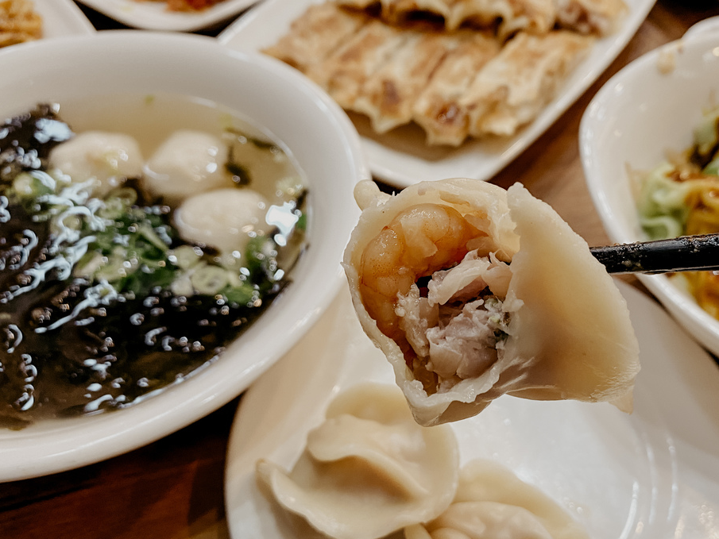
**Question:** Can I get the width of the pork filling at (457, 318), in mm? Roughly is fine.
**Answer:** 19 millimetres.

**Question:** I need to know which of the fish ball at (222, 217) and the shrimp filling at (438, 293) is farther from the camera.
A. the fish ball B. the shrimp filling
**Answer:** A. the fish ball

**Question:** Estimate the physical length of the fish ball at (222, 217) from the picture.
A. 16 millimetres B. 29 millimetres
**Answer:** B. 29 millimetres

